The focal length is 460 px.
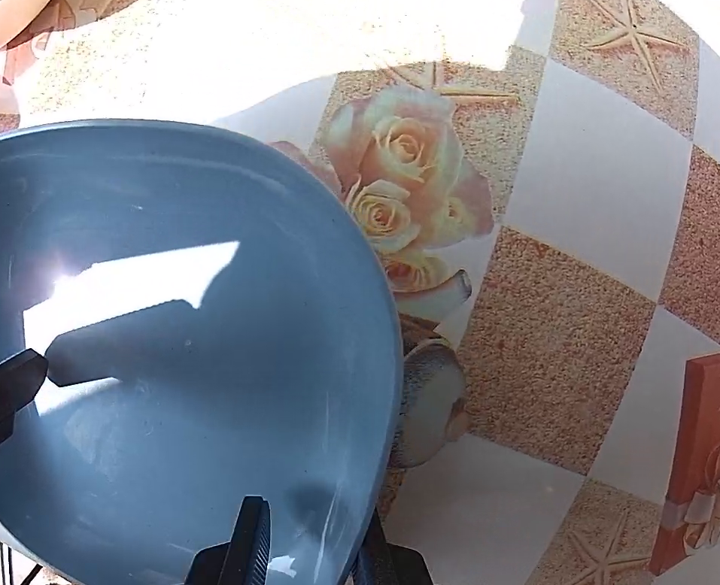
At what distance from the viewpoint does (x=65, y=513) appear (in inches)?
4.59

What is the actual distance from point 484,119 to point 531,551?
0.151 m

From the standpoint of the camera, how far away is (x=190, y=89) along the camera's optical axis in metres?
0.142

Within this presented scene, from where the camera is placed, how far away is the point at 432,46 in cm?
13.9

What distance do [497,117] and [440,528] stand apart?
0.459 feet

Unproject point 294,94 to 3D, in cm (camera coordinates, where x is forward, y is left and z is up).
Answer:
(14.1, 1.9, 6.6)

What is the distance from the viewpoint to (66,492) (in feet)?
0.388

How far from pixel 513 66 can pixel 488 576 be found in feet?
0.594

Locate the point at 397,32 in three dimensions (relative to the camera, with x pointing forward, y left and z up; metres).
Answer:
(0.139, -0.015, 0.089)

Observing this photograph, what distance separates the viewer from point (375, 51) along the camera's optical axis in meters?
0.140

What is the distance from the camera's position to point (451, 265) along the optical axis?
14.3 cm

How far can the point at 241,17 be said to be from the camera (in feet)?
0.459

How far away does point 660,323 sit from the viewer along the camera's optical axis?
0.140 meters

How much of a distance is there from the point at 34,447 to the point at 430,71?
0.585ft

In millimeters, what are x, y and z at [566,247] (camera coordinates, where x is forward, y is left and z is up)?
(141, -67, 17)

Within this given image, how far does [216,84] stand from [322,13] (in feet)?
0.143

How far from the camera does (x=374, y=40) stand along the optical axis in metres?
0.140
